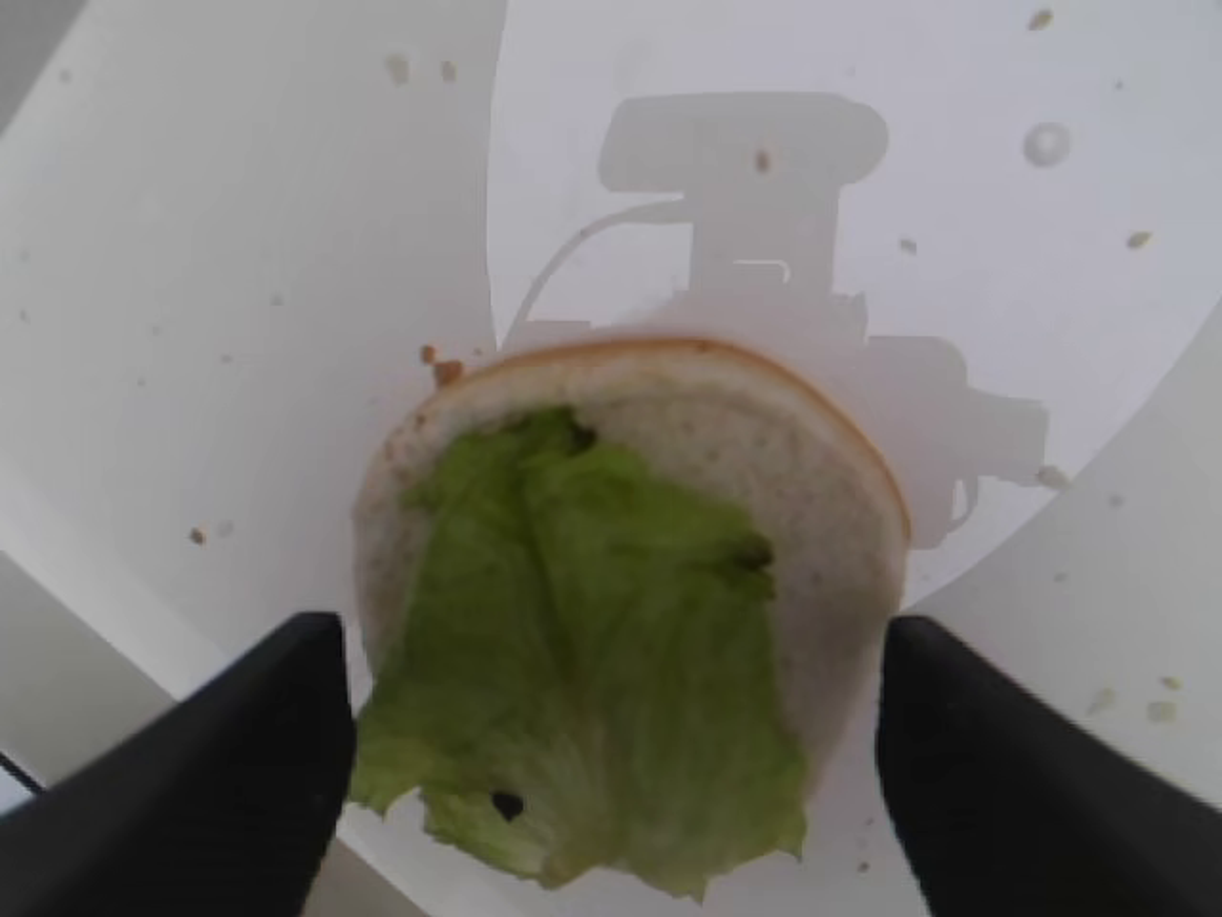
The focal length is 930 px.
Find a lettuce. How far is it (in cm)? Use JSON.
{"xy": [575, 702], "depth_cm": 13.9}
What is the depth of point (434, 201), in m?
0.14
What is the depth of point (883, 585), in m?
0.14
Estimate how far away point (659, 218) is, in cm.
14.0
